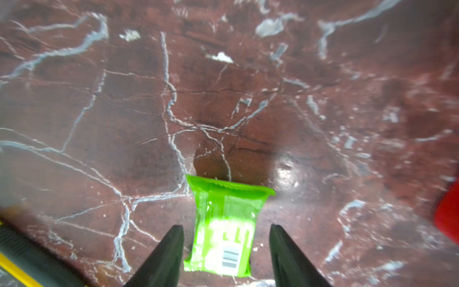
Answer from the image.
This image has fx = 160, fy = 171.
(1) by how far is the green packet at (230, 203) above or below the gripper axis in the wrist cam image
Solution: Up: 1.2 cm
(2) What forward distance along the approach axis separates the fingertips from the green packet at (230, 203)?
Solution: 0.9 cm
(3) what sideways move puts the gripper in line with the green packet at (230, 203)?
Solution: Right: 0.2 cm
